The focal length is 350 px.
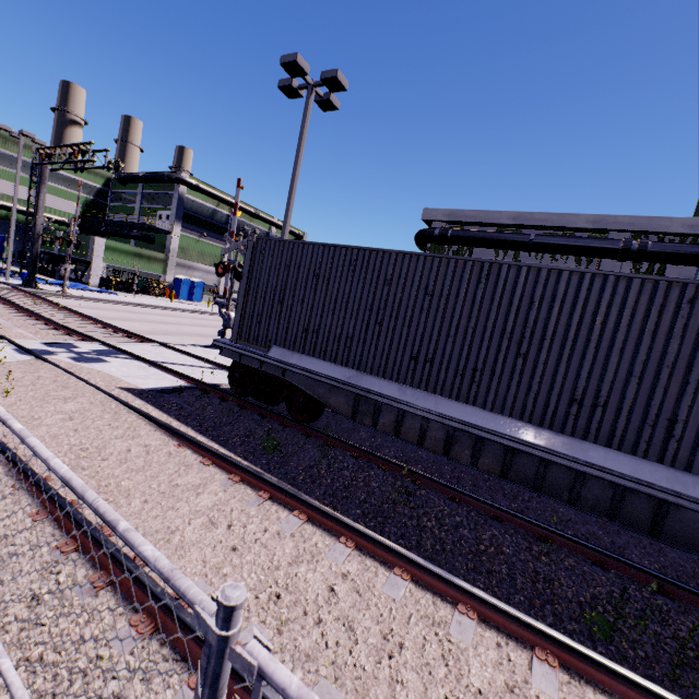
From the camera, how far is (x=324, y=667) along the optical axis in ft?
9.16

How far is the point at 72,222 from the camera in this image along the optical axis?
76.5 feet

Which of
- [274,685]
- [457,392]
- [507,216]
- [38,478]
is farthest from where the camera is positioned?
[507,216]

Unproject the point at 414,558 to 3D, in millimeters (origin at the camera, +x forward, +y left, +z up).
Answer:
(3984, -741, -2384)

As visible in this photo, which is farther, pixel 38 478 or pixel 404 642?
pixel 38 478

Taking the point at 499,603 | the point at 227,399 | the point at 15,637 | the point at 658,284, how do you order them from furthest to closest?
the point at 227,399, the point at 658,284, the point at 499,603, the point at 15,637

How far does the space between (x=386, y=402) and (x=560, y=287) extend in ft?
10.8

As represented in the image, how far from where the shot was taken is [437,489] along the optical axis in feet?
20.3

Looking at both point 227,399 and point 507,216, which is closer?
point 227,399

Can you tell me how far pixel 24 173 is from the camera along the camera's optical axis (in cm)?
4203

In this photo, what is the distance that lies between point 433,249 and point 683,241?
1278cm

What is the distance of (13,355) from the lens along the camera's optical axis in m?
8.82

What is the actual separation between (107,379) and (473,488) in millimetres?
8512

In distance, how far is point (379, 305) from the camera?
6645 mm

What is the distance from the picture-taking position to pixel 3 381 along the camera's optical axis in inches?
272

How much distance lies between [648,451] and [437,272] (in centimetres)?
391

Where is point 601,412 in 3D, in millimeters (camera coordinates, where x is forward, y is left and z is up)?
(4883, -3517, -877)

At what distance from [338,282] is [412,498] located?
14.0 ft

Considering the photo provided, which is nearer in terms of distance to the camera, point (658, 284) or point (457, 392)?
point (658, 284)

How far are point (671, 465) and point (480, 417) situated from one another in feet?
7.75

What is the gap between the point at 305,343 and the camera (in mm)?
7543

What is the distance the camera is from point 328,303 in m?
7.27

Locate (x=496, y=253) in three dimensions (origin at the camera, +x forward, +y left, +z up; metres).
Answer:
(22.17, -9.32, 6.06)
